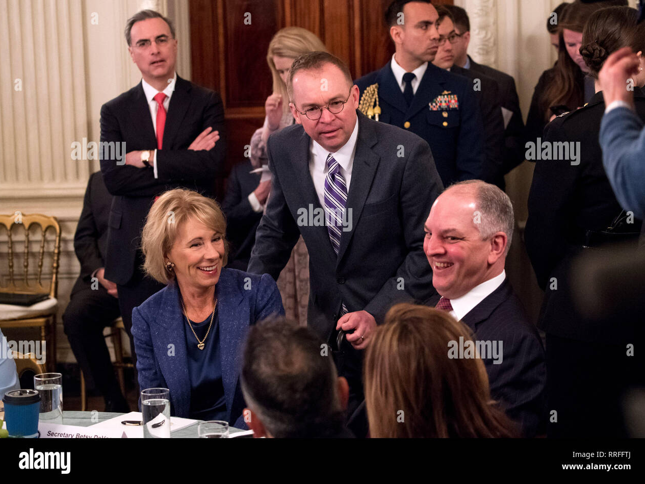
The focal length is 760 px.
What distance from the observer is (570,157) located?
7.02 ft

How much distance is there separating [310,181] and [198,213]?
15.5 inches

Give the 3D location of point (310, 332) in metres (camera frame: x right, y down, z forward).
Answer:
(-0.02, 0.18, 1.50)

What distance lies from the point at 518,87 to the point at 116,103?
6.79ft

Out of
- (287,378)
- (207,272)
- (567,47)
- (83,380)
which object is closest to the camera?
(287,378)

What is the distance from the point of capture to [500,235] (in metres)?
2.02

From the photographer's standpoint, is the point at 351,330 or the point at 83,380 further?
the point at 83,380

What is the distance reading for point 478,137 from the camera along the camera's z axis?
3.28m

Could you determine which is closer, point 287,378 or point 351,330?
point 287,378

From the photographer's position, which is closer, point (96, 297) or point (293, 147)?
point (293, 147)

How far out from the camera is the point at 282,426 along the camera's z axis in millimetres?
1432

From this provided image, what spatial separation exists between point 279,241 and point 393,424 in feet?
4.33

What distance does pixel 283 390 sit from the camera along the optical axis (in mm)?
1408

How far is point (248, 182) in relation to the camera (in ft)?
12.3

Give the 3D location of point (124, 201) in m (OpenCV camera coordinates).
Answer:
(-0.91, -0.18, 3.49)

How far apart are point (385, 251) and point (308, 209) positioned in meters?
0.29

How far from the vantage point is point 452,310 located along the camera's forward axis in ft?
6.62

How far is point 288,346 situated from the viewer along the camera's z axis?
4.72 feet

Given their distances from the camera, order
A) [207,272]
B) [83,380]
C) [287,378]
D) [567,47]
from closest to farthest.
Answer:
1. [287,378]
2. [207,272]
3. [567,47]
4. [83,380]

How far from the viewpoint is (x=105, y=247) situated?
4.07 meters

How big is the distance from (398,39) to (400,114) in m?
0.32

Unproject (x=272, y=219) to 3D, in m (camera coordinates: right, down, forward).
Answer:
(-0.18, -0.08, 2.66)

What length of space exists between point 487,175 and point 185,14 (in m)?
2.07
